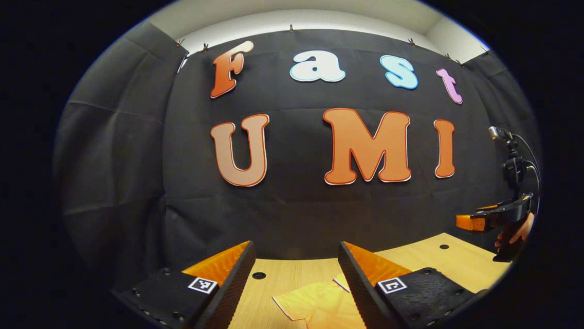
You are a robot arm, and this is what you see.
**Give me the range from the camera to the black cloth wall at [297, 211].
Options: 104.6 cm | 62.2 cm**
62.2 cm

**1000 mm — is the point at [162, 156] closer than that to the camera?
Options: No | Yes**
Yes

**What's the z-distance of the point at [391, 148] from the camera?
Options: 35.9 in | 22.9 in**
22.9 in

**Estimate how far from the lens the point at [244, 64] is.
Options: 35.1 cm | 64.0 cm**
64.0 cm

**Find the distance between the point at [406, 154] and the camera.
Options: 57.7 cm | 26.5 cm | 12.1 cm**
57.7 cm

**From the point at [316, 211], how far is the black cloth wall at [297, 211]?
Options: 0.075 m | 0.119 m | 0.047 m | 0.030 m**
0.075 m

